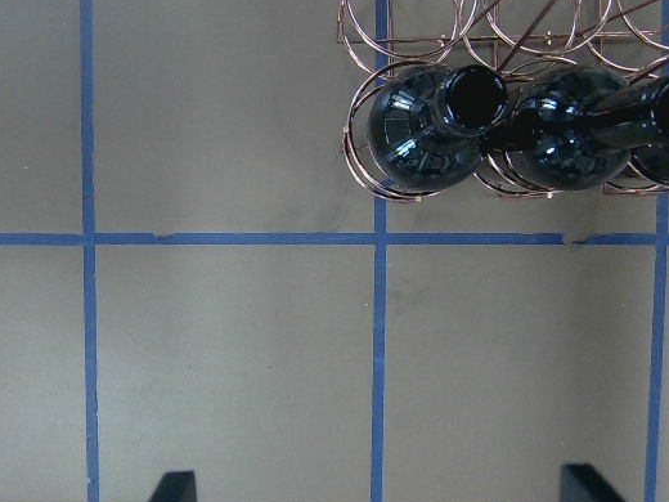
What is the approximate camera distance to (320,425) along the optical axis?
0.51 m

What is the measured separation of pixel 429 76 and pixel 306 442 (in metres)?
0.33

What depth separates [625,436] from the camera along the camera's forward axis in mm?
517

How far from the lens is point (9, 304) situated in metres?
0.51

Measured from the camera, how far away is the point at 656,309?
51.1cm

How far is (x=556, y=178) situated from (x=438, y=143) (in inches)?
3.13

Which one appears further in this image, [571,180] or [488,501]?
[488,501]

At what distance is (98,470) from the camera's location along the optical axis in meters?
0.51

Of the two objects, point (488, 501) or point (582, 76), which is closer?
point (582, 76)

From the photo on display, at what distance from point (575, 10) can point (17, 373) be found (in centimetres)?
56.1

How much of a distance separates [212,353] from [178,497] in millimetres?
389

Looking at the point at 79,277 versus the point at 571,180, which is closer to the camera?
the point at 571,180

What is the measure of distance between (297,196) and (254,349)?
136mm

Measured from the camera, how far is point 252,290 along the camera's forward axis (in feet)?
1.66

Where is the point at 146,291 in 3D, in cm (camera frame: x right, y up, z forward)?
(-16.0, -3.5, 50.6)

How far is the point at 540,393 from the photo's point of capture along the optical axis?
51.5cm

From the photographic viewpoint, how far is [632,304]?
511mm

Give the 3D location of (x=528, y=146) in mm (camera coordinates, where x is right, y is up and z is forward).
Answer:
(112, 61, 346)

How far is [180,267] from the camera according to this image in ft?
1.66

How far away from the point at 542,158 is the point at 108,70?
0.36 m

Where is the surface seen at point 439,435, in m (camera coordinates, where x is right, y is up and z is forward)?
(0.091, -0.161, 0.516)
